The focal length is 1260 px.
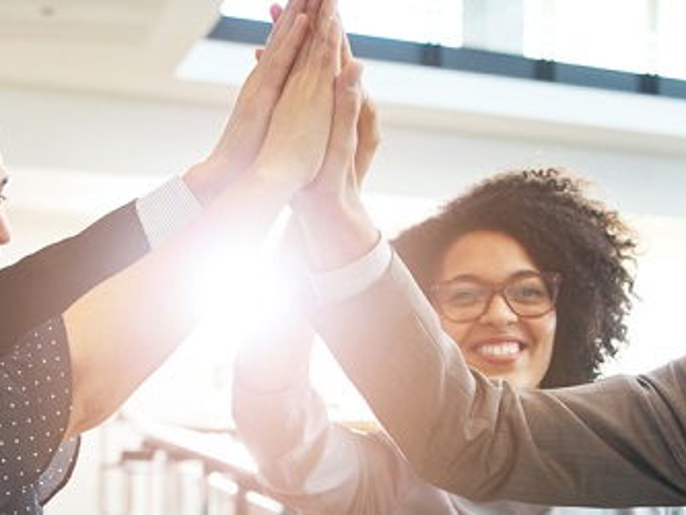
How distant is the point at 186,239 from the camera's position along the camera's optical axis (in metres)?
1.33

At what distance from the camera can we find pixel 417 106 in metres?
7.95

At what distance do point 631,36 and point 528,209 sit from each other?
698 centimetres

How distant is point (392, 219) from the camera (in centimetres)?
963

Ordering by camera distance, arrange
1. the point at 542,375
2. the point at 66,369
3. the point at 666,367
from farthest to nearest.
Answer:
1. the point at 542,375
2. the point at 666,367
3. the point at 66,369

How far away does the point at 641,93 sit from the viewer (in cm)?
889

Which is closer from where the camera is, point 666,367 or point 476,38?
point 666,367

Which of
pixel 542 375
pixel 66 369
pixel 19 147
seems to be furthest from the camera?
pixel 19 147

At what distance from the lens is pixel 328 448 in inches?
72.8

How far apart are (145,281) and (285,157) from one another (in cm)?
30

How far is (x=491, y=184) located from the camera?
2.45 metres

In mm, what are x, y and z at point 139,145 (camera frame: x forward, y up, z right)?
(7690, 691, -1253)

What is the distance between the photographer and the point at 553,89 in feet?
27.6

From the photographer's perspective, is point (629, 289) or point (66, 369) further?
point (629, 289)

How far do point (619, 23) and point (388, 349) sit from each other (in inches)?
312

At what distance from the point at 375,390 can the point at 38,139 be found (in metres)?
6.21

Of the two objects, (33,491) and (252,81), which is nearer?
(33,491)

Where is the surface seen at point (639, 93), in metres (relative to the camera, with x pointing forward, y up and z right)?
(8.85, 1.12, 2.01)

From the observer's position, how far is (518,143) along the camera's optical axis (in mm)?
8918

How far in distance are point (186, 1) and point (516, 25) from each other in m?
3.54

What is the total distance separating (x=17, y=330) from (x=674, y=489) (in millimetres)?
875

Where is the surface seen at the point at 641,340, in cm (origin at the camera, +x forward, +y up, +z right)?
(1194, -77, 273)

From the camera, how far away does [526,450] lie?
162 cm
